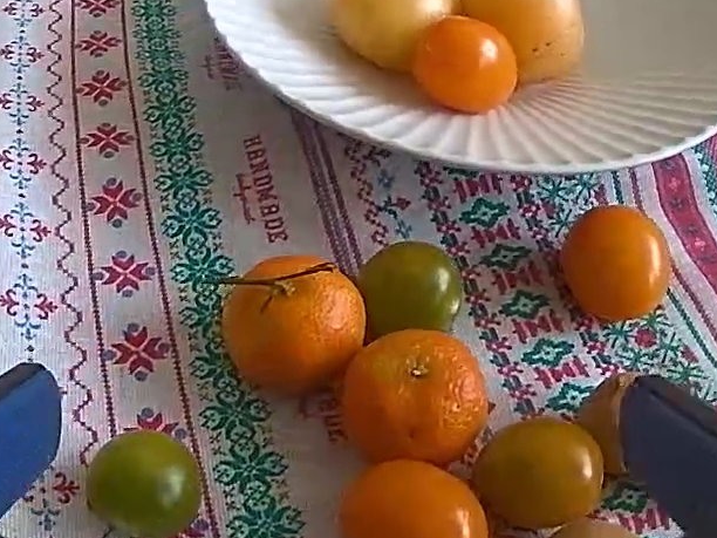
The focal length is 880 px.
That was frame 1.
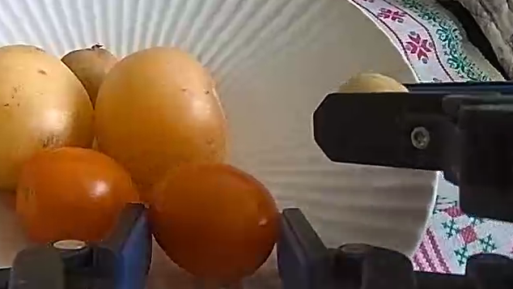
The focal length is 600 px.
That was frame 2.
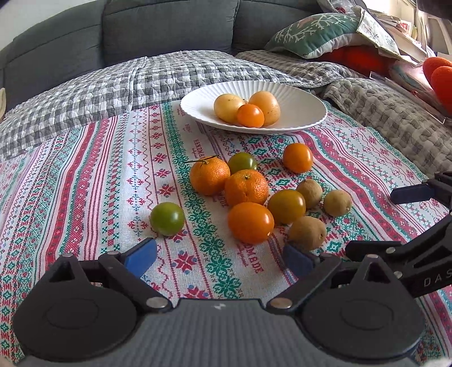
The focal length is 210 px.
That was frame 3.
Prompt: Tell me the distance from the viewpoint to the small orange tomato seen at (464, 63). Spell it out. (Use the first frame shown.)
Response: two hundred eighty-one millimetres

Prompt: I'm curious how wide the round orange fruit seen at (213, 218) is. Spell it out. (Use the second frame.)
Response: thirty-four millimetres

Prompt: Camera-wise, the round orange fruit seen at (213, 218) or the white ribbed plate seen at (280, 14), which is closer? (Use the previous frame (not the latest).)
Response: the round orange fruit

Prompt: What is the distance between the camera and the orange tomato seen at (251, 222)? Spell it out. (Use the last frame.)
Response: one hundred forty-seven millimetres

